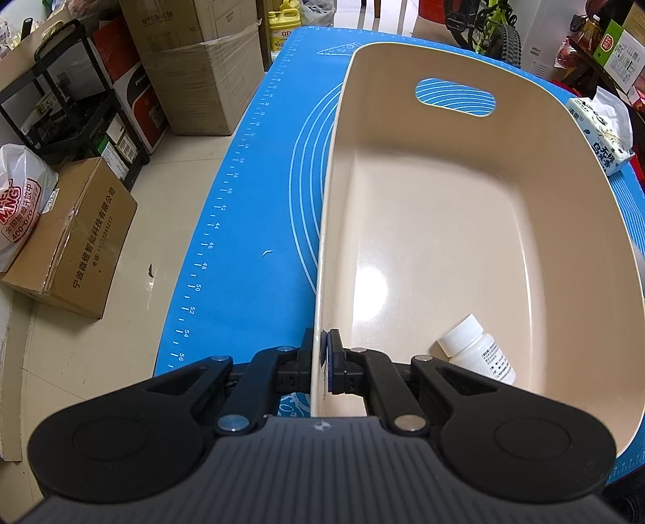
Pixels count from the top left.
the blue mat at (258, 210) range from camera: 26.1 cm
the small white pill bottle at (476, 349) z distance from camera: 18.3 cm
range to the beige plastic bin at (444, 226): 25.4 cm
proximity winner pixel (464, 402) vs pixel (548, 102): Pixel (464, 402)
